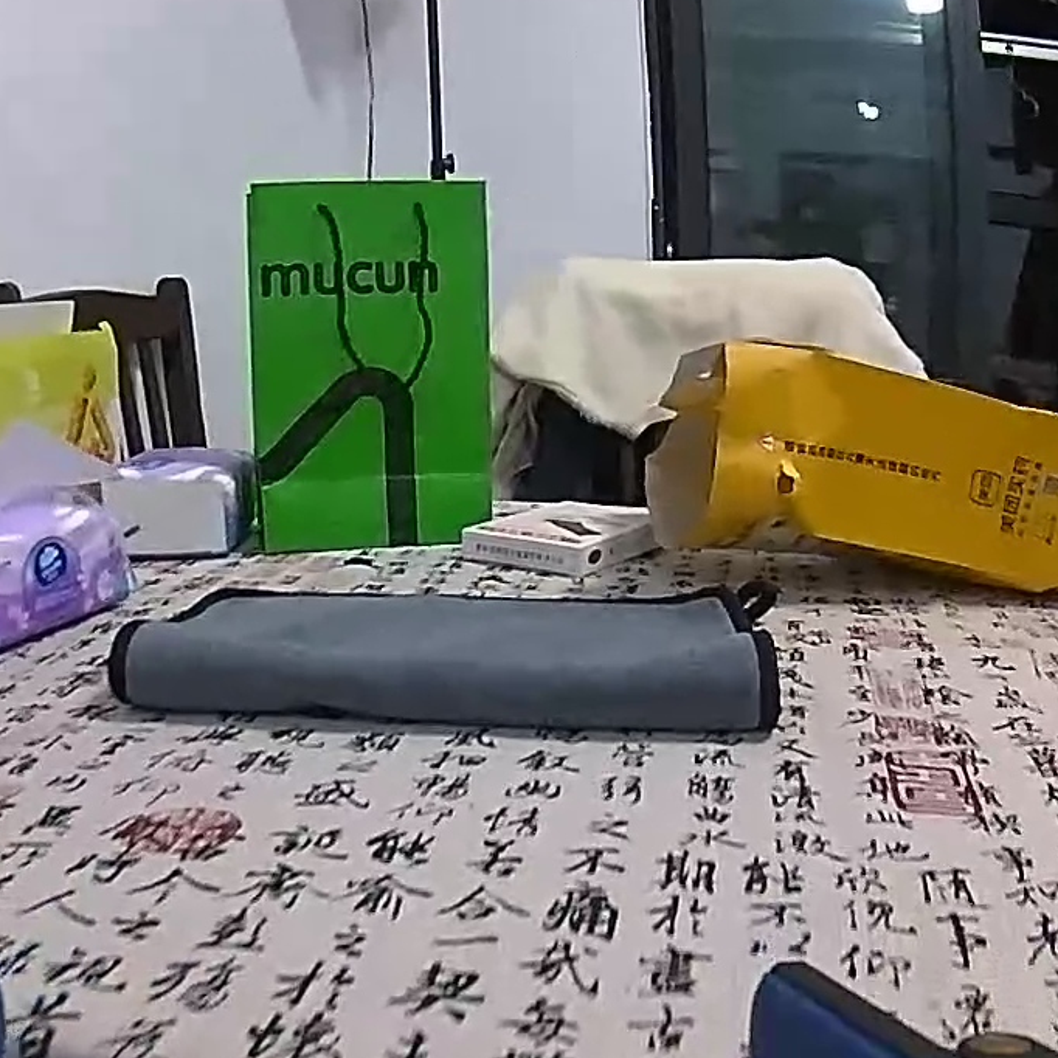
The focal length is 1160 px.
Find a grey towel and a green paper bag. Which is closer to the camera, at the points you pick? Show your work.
Grey towel: at (469, 661), depth ≈ 48.8 cm
Green paper bag: at (365, 276), depth ≈ 78.2 cm
Compare the depths: 48.8 < 78.2
Closer to the camera: grey towel
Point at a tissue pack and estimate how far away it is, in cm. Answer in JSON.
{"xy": [3, 577], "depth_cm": 60.2}
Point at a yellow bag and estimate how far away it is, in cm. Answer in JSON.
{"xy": [822, 444], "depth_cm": 62.9}
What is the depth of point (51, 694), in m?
0.547
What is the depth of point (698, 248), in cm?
212.4
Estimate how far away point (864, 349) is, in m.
1.485
